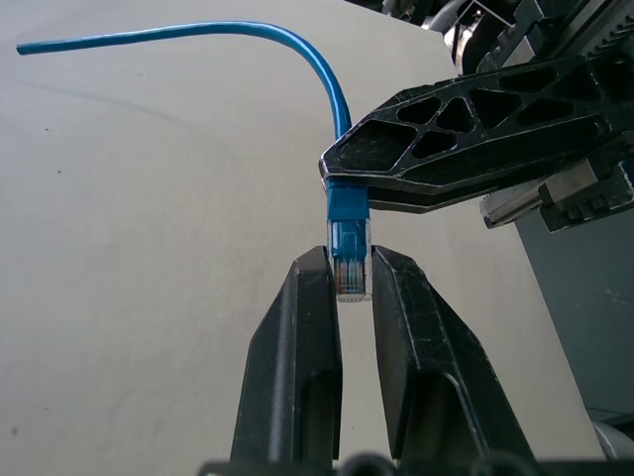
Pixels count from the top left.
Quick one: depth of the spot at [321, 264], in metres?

0.090 m

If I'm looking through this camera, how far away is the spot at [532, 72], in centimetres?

9.5 cm

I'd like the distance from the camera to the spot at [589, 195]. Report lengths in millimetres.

98 mm

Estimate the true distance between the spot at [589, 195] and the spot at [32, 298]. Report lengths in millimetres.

175 mm

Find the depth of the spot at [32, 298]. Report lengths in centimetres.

13.4 cm

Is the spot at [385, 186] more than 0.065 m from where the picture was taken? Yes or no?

yes

